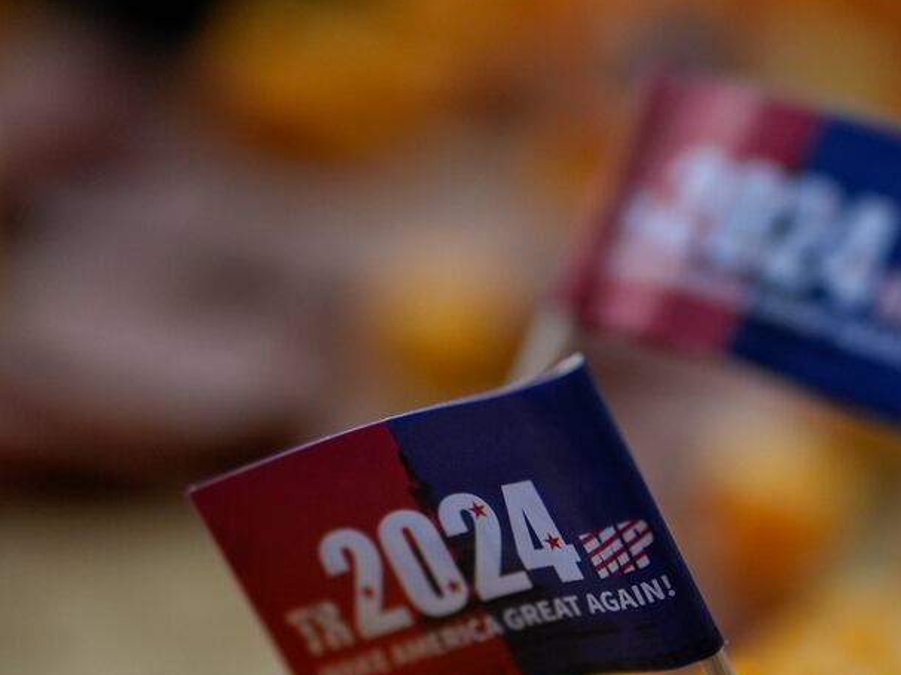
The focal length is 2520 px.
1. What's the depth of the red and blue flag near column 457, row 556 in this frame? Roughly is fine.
0.18m
